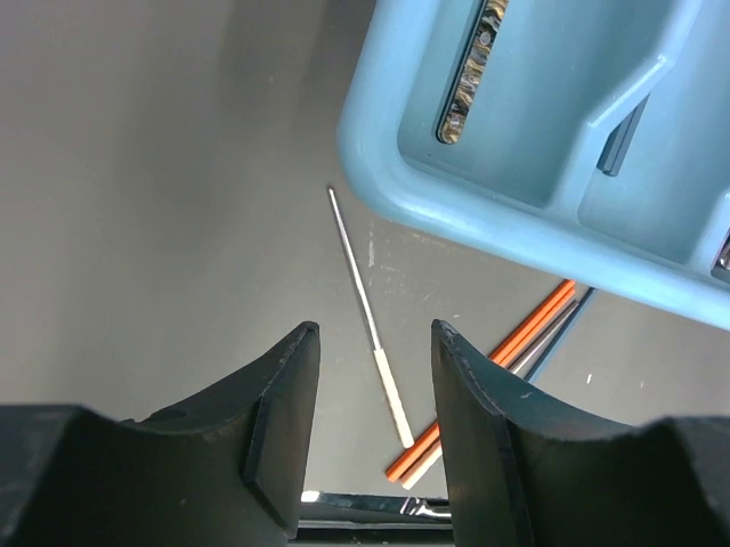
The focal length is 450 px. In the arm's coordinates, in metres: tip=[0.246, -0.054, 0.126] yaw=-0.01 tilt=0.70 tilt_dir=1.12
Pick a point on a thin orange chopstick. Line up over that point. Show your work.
Thin orange chopstick: pixel (522, 335)
Spot straight below the gripper: (307, 262)
Gap right in the picture ≈ 0.151 m
Gap up in the picture ≈ -0.064 m
Picture right, in the arm's axes = (cos(yaw), sin(yaw)) = (cos(-0.01), sin(-0.01)) = (1.000, -0.010)
Picture up, in the arm's axes = (-sin(yaw), cos(yaw)) = (0.010, 1.000)
Move = gap right × picture right + gap up × picture up = 0.151 × (1.000, -0.010) + (-0.064) × (0.010, 1.000) = (0.150, -0.066) m
New position = tip + move = (0.246, -0.054) + (0.150, -0.066) = (0.396, -0.120) m
Distance to move = √(0.150² + (-0.066)²) = 0.164 m
Already lined up (within 0.02 m)? 0.164 ≥ 0.02, so no
